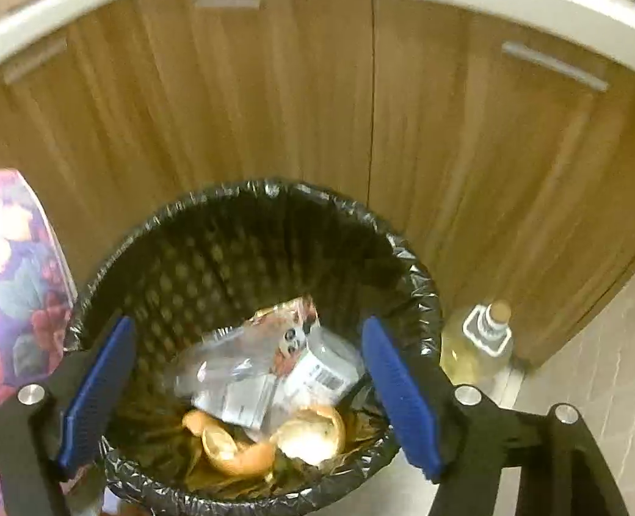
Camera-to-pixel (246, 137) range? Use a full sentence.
The range from the camera to pixel (246, 137) is 0.747 m.

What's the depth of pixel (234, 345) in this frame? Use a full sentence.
Pixel (234, 345) is at a depth of 0.374 m.

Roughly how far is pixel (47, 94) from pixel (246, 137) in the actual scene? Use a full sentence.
The distance separating pixel (47, 94) and pixel (246, 137) is roughly 0.423 m.

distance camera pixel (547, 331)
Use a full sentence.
The scene depth at pixel (547, 331) is 0.671 m.

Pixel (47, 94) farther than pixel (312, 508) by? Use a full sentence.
Along the optical axis, pixel (47, 94) is offset behind pixel (312, 508) by 0.347 m.

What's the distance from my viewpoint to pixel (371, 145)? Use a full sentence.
From the viewpoint of this photo, pixel (371, 145) is 0.599 m away.

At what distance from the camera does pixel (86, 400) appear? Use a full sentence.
The z-distance from the camera to pixel (86, 400) is 0.070 m.

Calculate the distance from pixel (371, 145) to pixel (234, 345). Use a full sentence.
The 3D distance between pixel (371, 145) and pixel (234, 345) comes to 0.396 m.

